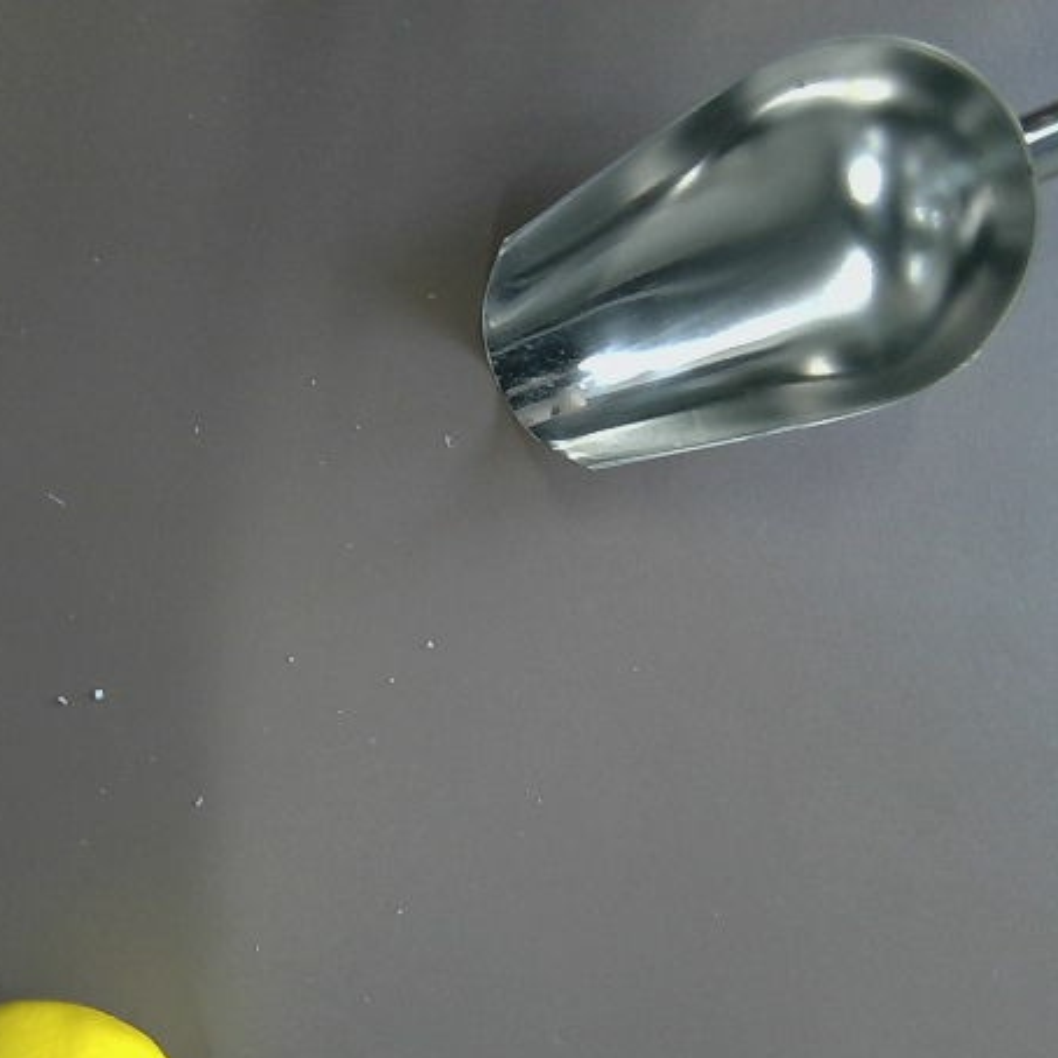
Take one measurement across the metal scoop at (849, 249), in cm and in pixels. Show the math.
Actual size ≈ 10.0 cm
Edges: (767, 69), (914, 391)
Size in pixels = √((914 − 767)² + (391 − 69)²) = 354 px
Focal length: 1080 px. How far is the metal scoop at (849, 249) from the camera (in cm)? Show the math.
Depth = focal length × actual size / size in pixels = 1080 × 10.0 / 354 = 30.5 cm
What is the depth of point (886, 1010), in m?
0.362
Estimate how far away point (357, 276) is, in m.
0.323
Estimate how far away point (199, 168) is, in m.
0.317
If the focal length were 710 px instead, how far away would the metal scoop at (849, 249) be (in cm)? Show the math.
Depth = focal length × actual size / size in pixels = 710 × 10.0 / 354 = 20.1 cm
